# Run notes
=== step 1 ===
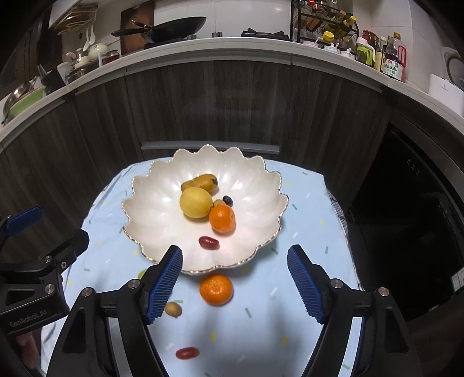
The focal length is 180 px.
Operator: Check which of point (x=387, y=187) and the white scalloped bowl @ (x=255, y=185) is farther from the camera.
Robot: point (x=387, y=187)
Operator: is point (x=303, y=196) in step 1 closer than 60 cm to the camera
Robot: yes
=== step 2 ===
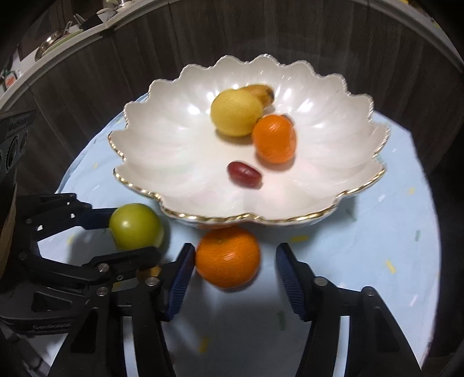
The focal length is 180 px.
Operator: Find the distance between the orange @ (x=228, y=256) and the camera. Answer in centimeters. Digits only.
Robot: 10
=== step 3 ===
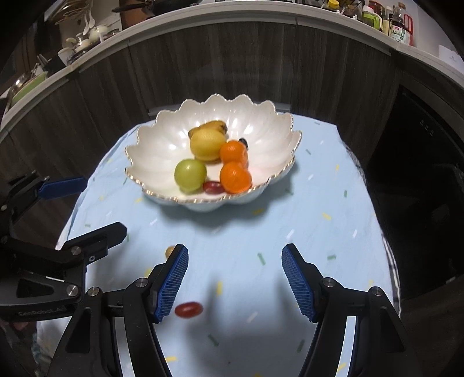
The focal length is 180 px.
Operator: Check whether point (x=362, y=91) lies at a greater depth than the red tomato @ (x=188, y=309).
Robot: yes
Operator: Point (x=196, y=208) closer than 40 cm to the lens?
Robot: yes
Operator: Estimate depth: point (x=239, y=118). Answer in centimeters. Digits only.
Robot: 34
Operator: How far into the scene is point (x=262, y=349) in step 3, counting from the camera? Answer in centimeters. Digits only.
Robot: 14
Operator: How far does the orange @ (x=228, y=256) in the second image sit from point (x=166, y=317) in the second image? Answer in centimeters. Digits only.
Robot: 5
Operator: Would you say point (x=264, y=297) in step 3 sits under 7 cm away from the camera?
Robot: no
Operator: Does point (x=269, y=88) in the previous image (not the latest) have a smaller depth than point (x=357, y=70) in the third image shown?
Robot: yes
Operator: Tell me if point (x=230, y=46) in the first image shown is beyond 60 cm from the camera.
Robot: no
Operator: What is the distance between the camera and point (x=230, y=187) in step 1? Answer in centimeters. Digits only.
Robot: 38
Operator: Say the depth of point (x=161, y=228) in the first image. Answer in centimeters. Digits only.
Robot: 30
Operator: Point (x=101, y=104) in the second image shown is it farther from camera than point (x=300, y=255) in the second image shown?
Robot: yes
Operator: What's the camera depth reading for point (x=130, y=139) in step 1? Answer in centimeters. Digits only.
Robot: 65
